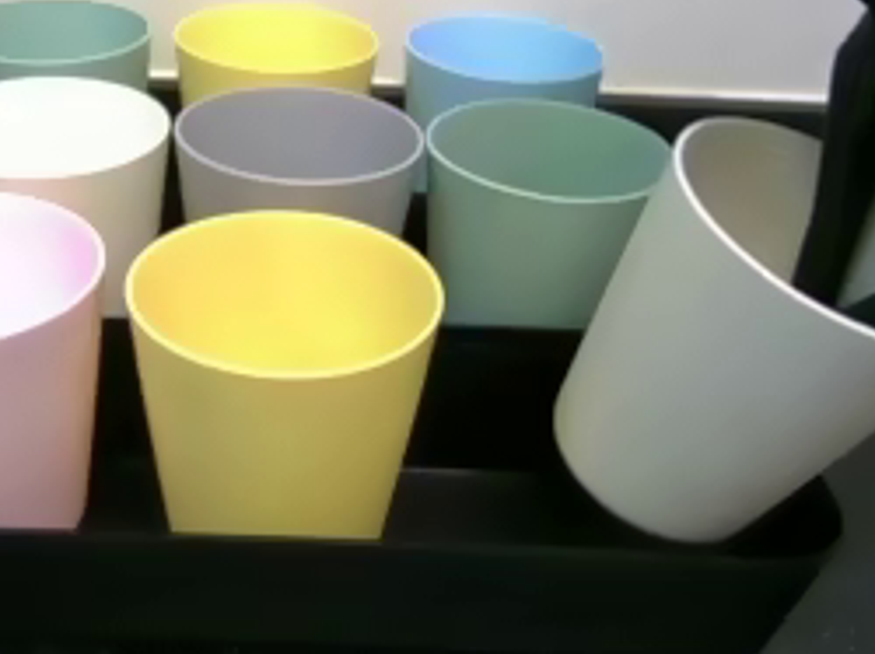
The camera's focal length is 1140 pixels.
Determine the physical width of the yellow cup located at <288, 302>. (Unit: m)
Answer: I'd put it at 0.063 m.
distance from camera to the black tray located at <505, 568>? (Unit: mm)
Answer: Depth: 266 mm.
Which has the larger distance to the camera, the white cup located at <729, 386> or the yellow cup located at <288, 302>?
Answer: The yellow cup is more distant.
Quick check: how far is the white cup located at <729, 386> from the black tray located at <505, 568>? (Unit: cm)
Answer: It comes to 6.6 cm.
